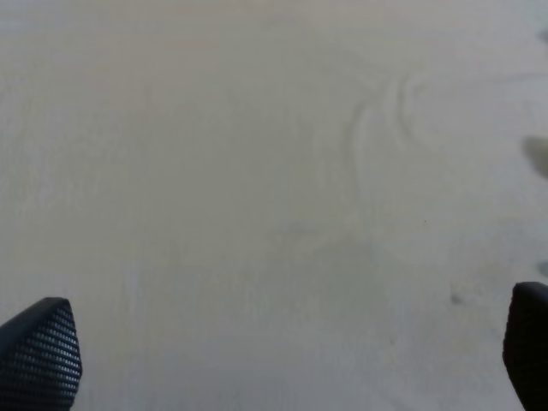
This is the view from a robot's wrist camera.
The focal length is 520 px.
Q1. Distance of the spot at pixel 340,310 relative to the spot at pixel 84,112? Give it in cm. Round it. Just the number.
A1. 28

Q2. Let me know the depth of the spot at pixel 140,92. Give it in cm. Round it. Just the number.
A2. 49

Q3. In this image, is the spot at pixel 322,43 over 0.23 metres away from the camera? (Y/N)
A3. Y.

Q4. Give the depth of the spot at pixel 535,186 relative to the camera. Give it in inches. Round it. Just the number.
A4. 19

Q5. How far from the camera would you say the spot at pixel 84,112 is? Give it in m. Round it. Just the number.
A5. 0.47

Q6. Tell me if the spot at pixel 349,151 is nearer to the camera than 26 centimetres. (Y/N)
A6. N.

